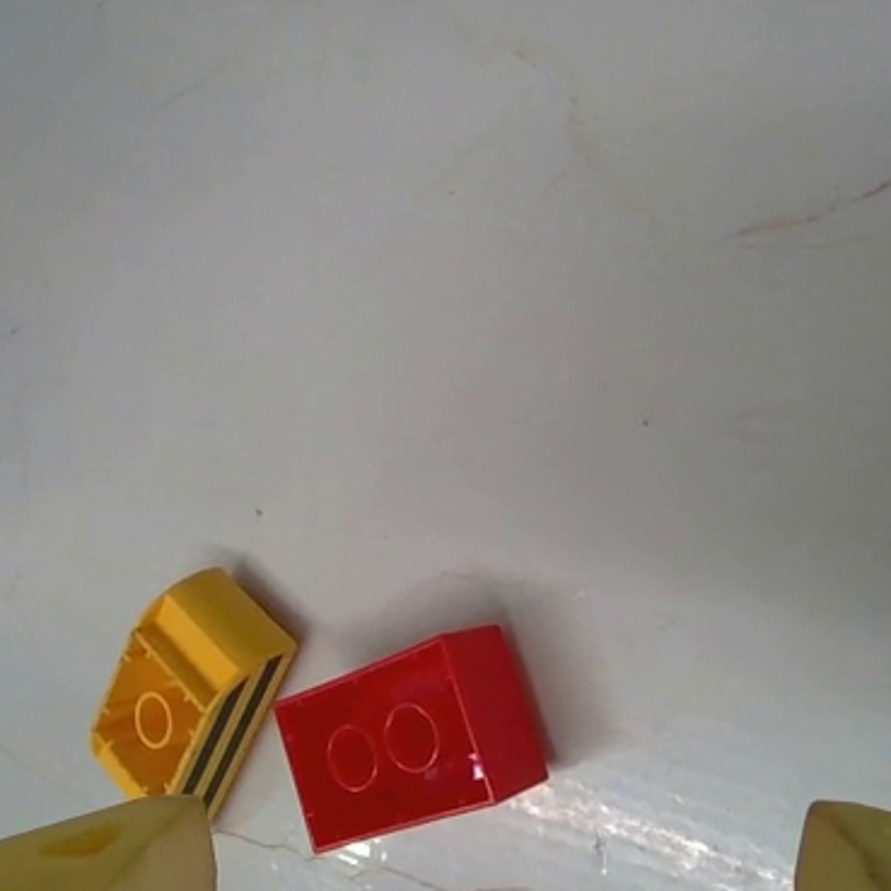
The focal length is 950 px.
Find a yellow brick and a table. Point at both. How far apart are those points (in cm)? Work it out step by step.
Yellow brick: pixel (189, 689), depth ~ 21.1 cm
Table: pixel (691, 218), depth ~ 17.1 cm
Difference across the image ~ 13.9 cm
Depth difference = 21.1 - 17.1 = 4.0 cm
Total distance = sqrt(difference across the image**2 + depth difference**2) = sqrt(13.9**2 + 4.0**2) = 14.5 cm
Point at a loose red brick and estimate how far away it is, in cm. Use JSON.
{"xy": [414, 737], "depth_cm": 18.0}
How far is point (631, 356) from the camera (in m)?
0.178
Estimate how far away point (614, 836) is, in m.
0.180
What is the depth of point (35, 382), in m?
0.285
